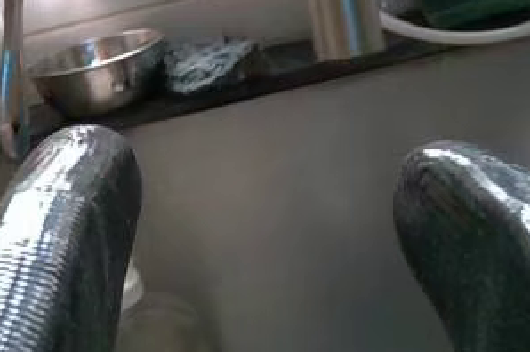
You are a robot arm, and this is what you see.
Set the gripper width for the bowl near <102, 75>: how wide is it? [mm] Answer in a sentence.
The bowl near <102, 75> measures 76 millimetres across.
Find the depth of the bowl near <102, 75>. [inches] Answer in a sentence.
Measured from the camera, the bowl near <102, 75> is 16.2 inches away.
